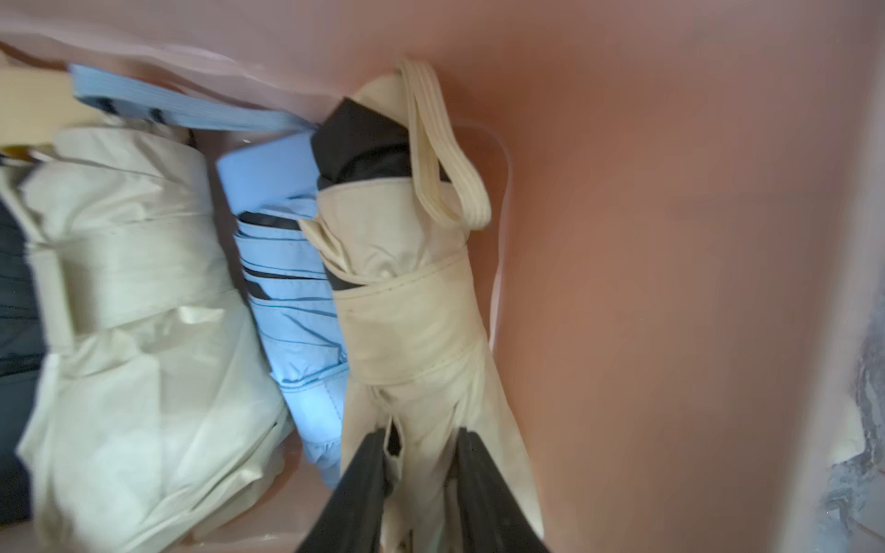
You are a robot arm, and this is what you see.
- What is the current distance between the fingertips and the beige folded umbrella at (408, 310)? Roughly is fine. Spell it out.
- four centimetres
- Based on this wrist cam shot, is the light blue umbrella at (296, 310) left of where the TCP is now?
- yes
- In gripper-forward terms, how far away is the light blue umbrella at (296, 310) from the tips? Roughly is fine. Spell it out.
- five centimetres
